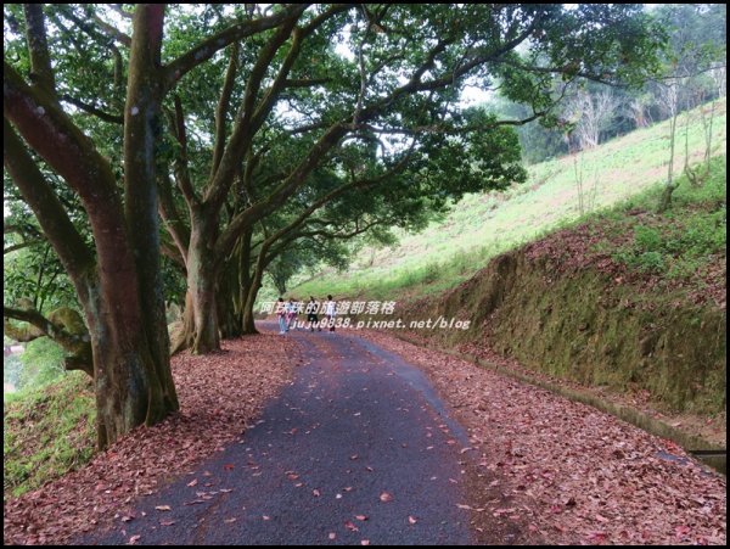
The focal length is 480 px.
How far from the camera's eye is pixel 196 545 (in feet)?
14.5

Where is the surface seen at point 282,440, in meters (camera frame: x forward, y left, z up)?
(7.29, 1.25, -2.52)

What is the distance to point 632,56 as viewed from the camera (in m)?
10.9

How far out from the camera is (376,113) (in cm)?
1275

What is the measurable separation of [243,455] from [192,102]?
11.7m

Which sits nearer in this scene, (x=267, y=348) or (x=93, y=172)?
(x=93, y=172)

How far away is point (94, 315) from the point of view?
729cm

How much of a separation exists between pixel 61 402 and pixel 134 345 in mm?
8201

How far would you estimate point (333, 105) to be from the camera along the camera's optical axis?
15195 mm

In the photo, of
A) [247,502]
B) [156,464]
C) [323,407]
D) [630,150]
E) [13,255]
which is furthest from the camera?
[630,150]

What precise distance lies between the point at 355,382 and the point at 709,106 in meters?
37.6

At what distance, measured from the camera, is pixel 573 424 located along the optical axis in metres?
8.28

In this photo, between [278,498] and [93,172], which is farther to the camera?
[93,172]

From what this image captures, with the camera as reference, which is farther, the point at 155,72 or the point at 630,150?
the point at 630,150

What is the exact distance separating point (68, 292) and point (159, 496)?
8.80m

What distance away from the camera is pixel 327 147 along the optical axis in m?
12.7

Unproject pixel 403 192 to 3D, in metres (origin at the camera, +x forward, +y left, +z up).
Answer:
(18.23, -1.46, 3.11)

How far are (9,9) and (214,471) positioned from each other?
851 centimetres

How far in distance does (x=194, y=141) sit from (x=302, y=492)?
15151 mm

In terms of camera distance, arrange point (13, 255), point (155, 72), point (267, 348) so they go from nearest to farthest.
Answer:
point (155, 72) < point (267, 348) < point (13, 255)

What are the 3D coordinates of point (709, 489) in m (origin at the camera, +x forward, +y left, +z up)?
(6.14, -4.43, -2.77)

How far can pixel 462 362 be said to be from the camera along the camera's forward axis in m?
15.0

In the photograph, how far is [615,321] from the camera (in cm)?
1048
